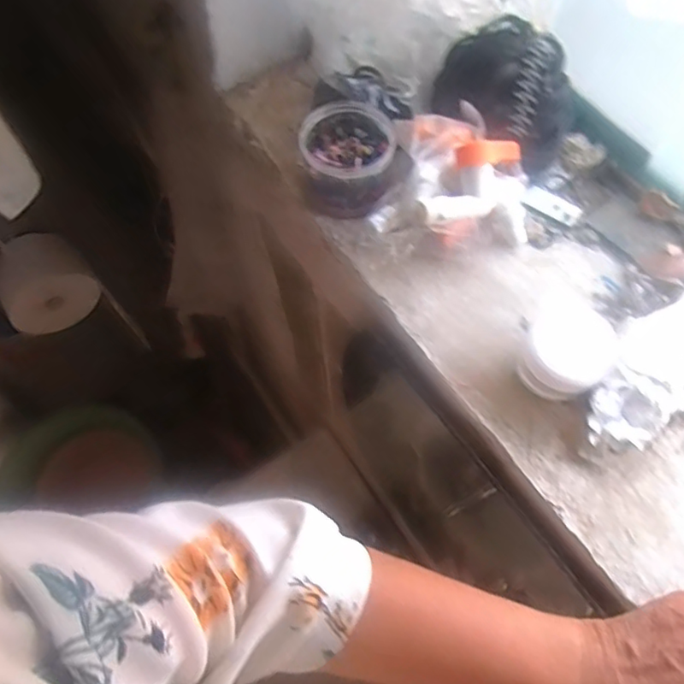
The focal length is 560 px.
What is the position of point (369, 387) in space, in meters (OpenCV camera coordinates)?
(0.060, 0.098, 1.197)

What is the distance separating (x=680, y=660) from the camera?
0.968 feet

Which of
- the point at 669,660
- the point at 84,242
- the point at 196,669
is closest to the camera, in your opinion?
the point at 196,669

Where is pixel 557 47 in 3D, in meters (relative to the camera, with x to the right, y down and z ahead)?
(0.196, -0.268, 0.508)

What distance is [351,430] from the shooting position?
1229mm

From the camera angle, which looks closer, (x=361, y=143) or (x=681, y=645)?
(x=681, y=645)

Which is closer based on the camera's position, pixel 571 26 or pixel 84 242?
pixel 571 26

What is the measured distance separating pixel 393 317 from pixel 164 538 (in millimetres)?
261

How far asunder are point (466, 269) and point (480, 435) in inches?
5.81

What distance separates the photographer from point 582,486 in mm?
410

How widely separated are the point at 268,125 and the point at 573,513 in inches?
18.07

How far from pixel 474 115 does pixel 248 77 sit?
0.805 feet

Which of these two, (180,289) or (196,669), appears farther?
(180,289)

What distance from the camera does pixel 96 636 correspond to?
0.681 ft

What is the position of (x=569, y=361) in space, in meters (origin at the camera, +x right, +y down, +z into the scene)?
(0.165, 0.014, 0.406)

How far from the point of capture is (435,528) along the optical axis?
1200mm

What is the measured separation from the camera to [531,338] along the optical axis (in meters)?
0.416

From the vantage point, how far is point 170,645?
0.785ft

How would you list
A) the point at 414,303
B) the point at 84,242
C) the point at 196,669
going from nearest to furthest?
the point at 196,669 < the point at 414,303 < the point at 84,242

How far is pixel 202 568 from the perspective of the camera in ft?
0.884

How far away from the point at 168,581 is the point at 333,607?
0.099 meters

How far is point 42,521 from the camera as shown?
0.246 meters

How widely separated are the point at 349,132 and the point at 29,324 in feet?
2.589
